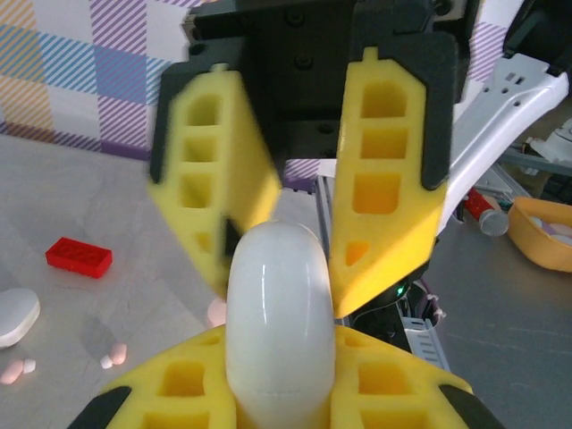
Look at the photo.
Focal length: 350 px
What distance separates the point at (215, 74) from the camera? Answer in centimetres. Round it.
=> 10
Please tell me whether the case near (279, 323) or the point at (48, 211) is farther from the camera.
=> point at (48, 211)
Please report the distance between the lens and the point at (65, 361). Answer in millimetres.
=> 335
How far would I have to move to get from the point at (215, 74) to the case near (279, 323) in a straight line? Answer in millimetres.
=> 73
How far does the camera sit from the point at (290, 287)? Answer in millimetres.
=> 61
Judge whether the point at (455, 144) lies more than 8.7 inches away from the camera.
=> yes
